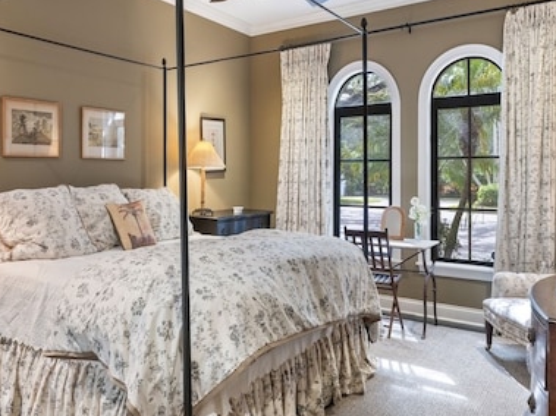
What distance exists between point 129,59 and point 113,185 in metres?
1.21

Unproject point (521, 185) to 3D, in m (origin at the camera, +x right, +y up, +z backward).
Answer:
(1.99, 0.20, -4.25)

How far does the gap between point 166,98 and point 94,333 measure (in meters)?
2.87

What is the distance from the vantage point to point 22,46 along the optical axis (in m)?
3.31

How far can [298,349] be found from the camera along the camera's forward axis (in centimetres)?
266

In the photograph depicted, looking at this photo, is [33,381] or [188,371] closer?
[188,371]

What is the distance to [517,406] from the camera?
121 inches

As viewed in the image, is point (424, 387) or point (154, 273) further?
point (424, 387)

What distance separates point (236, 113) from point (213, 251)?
10.6 ft

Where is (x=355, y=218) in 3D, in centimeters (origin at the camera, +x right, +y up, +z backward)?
(82, -11, -542)

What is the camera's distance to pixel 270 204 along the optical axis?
574 cm

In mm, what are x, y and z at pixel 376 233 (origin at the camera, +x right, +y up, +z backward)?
(776, -200, -4076)

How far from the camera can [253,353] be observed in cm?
215

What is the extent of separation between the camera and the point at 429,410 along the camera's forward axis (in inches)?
118

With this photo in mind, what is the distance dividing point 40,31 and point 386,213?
3.39 m

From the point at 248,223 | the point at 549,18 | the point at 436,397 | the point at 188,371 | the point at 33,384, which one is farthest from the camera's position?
the point at 248,223

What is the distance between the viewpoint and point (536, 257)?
4.20m

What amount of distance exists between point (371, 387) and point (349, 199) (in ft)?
8.08

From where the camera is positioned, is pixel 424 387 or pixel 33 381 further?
pixel 424 387

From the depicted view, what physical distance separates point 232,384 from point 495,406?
1784 millimetres

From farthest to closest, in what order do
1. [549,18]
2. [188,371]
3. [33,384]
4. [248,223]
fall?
1. [248,223]
2. [549,18]
3. [33,384]
4. [188,371]

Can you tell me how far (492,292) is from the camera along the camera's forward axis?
164 inches

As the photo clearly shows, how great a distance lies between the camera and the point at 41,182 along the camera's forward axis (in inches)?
138
